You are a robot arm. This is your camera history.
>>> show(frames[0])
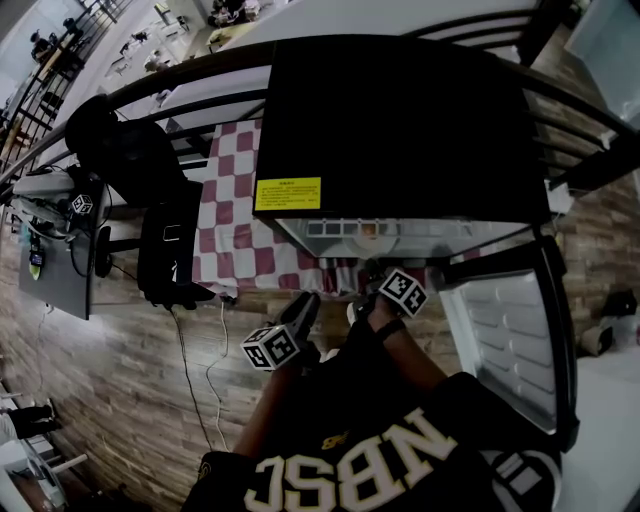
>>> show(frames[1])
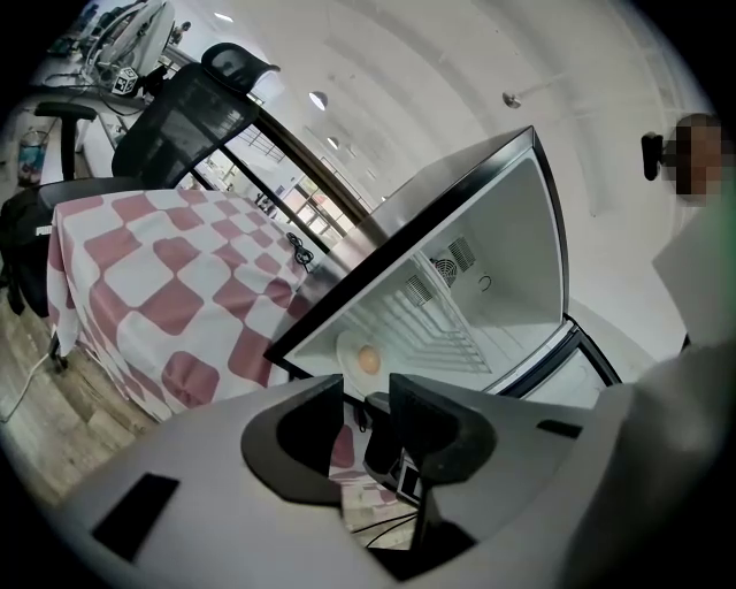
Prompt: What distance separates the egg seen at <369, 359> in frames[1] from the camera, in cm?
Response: 35.1 cm.

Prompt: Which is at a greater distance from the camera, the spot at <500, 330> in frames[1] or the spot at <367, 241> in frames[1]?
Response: The spot at <500, 330> in frames[1].

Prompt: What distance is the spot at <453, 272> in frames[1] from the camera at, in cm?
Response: 40.3 cm.

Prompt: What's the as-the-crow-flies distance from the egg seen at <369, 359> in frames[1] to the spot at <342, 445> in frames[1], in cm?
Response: 17.1 cm.

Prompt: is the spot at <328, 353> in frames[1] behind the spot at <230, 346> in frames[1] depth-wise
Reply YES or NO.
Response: YES.

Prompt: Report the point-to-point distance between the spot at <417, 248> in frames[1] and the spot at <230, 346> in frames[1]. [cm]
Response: 27.3 cm.

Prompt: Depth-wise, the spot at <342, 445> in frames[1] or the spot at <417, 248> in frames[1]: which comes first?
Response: The spot at <417, 248> in frames[1].

